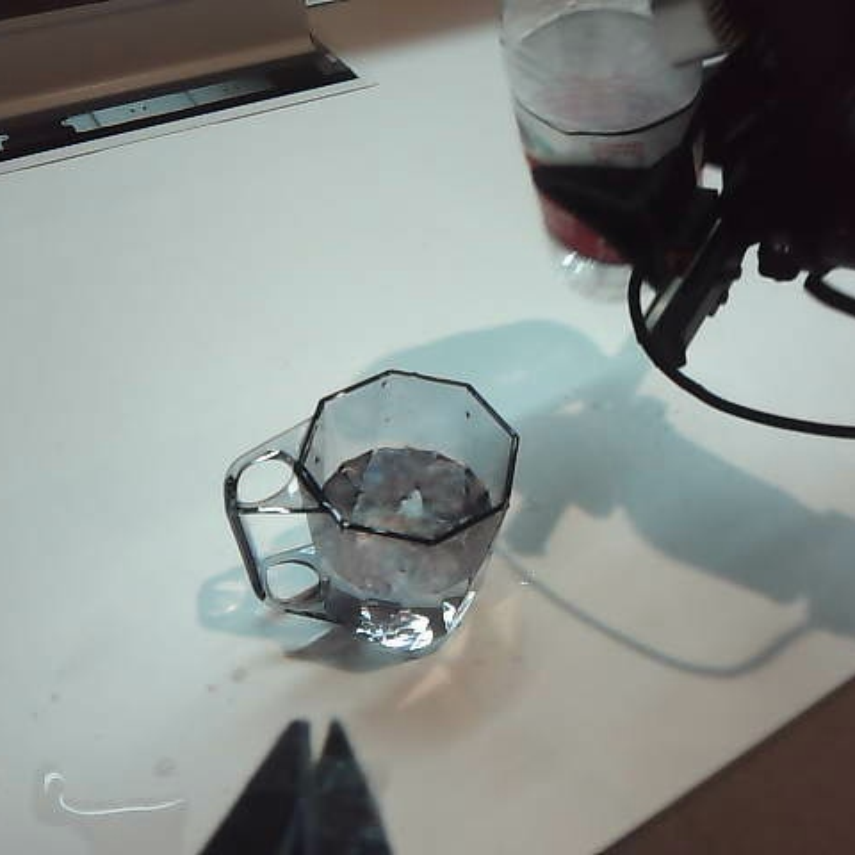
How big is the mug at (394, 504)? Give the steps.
Physical size ≈ 9.7 cm
Edge pixels: (250, 451), (492, 540)
Size in pixels = √((492 - 250)² + (540 - 451)²) = 258 px
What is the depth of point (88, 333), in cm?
47.1
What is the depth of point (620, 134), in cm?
29.3
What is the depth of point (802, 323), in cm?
50.8
